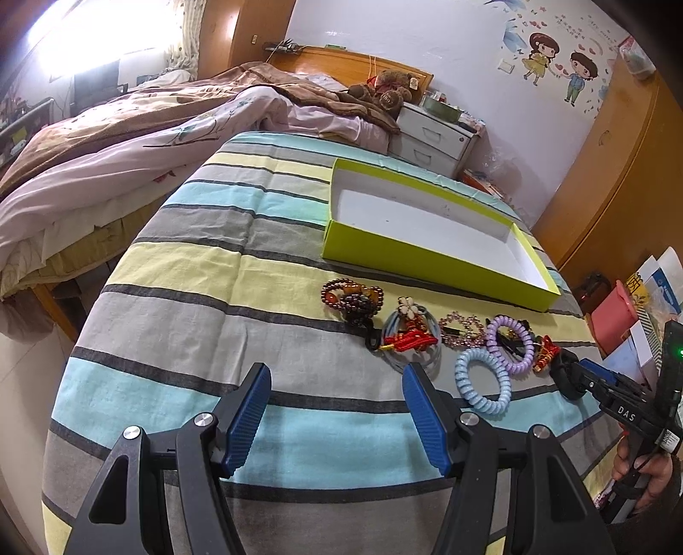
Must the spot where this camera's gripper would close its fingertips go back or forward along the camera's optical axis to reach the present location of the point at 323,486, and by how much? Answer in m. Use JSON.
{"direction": "back", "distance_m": 0.030}

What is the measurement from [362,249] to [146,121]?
754 millimetres

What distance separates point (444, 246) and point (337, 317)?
16.3cm

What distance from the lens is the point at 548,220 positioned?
3.574ft

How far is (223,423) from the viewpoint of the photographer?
0.235ft

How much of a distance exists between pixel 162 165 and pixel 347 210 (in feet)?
1.54

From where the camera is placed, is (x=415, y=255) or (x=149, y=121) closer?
(x=415, y=255)

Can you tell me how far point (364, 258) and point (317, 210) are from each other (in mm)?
82

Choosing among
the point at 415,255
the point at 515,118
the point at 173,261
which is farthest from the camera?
the point at 515,118

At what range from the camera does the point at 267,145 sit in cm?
33.6

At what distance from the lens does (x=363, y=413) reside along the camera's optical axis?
13.2 centimetres

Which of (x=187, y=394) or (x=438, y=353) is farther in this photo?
(x=438, y=353)

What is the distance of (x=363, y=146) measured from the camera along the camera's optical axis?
3.493ft

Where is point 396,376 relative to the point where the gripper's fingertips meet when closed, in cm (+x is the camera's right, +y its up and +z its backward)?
(3.6, -1.3, -2.3)

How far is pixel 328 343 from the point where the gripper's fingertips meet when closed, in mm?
28

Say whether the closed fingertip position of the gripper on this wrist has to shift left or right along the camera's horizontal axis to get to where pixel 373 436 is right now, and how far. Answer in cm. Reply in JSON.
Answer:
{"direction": "right", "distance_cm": 1.8}

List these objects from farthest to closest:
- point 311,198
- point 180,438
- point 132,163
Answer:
1. point 132,163
2. point 311,198
3. point 180,438

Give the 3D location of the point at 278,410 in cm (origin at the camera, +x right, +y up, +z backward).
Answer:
(-3.0, -5.7, -12.2)

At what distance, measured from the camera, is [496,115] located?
1103 mm

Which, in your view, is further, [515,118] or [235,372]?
[515,118]

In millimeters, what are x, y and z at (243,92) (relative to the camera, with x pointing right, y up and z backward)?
(-282, 611, -559)

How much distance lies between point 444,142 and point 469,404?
131.5 centimetres

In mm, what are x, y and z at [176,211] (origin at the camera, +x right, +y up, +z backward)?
(-143, 77, -191)

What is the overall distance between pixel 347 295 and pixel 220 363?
0.281ft

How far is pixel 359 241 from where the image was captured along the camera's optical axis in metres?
0.19

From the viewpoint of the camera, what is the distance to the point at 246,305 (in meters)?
0.16

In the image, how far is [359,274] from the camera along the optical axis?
20.1 centimetres
